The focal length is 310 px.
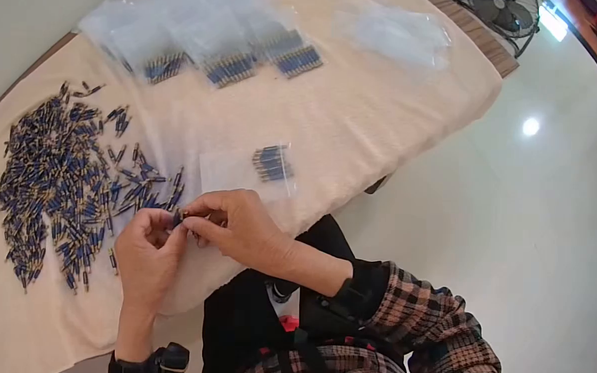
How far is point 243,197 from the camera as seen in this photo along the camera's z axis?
0.32m

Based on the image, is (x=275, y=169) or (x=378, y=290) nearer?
(x=378, y=290)

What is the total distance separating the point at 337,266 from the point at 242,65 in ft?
1.03

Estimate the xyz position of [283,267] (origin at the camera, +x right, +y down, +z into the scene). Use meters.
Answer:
(-0.014, 0.080, 0.298)

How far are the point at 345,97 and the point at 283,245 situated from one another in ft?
0.77

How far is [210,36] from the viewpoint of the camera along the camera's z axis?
1.361 feet

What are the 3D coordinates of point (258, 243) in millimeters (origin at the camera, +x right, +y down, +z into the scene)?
(-40, 57, 299)

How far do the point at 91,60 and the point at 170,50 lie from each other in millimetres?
210

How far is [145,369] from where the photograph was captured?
10.40 inches

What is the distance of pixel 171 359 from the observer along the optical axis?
277 mm

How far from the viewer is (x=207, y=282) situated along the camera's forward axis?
0.35 meters

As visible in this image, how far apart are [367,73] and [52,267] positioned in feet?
1.84

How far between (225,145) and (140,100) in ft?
0.58

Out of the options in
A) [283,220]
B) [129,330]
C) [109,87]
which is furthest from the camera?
[109,87]

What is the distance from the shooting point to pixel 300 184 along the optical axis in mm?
381

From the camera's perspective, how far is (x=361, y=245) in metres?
1.37

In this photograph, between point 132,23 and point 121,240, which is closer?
point 121,240

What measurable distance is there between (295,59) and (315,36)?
0.07 meters

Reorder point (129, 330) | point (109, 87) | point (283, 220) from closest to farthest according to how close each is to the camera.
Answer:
point (129, 330), point (283, 220), point (109, 87)

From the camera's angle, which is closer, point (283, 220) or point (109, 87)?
point (283, 220)

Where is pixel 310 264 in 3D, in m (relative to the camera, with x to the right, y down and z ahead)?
(0.014, 0.078, 0.308)

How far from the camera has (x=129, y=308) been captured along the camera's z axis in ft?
0.87

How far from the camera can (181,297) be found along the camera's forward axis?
34.1 cm
